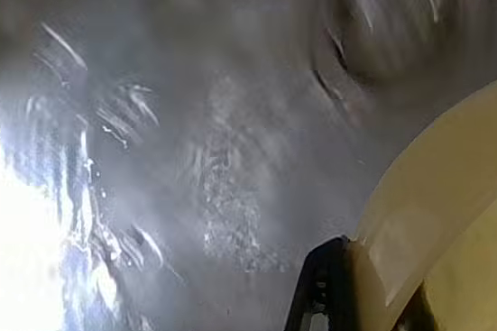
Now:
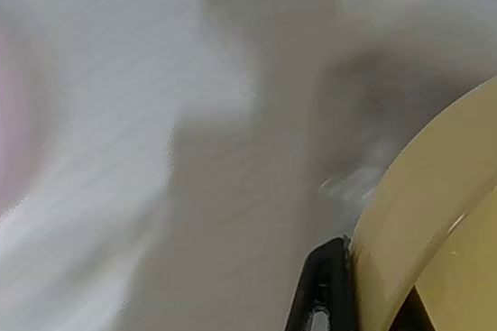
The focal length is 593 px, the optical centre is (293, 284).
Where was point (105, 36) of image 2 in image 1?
out of view
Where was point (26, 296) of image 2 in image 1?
out of view
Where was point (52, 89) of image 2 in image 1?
out of view
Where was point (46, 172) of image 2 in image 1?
out of view
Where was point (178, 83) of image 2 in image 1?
out of view
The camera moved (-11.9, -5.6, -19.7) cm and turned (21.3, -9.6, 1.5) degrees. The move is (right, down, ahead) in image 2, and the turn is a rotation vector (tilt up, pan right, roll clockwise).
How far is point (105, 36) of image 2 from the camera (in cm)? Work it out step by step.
Same point in image 1: out of view, so can't triangulate
Estimated depth: about 29.5 cm
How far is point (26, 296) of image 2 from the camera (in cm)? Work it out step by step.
Same point in image 1: out of view, so can't triangulate
Estimated depth: about 28.9 cm
